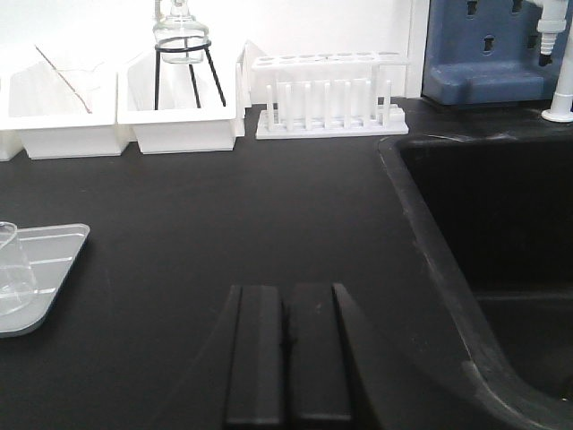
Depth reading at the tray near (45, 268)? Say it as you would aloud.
Forty centimetres
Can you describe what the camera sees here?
The view looks over a black benchtop, with dark gripper fingers reaching in from the bottom edge. White bins, a white slotted rack and a blue object stand along the back, and a clear container sits on a grey tray at the left. A dark recessed basin takes up the right side.
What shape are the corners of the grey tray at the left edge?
The corners of the grey tray are rounded.
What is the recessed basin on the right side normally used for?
A basin like that is normally used for washing things and draining away liquids.
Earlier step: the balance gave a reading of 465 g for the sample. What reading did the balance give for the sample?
The balance read 465 g.
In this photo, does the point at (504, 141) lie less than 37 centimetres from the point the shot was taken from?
No
